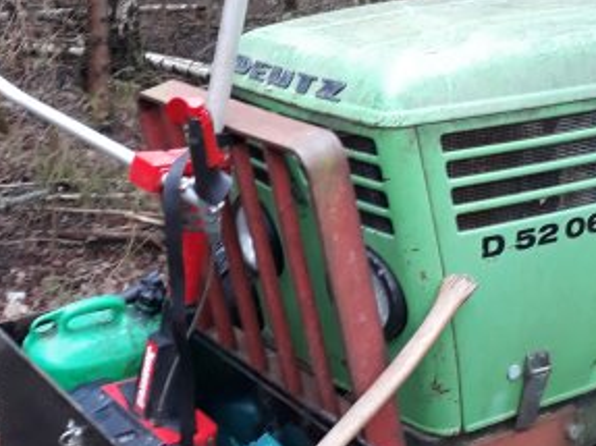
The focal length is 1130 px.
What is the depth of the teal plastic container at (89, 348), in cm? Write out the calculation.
Endpoints: (23, 354), (158, 328)
Real size ≈ 32.7 cm
Size in pixels = √((158 − 23)² + (354 − 328)²) = 137 px
Depth = focal length × real size ÷ size in pixels = 1130 × 32.7 ÷ 137 = 269.7 cm
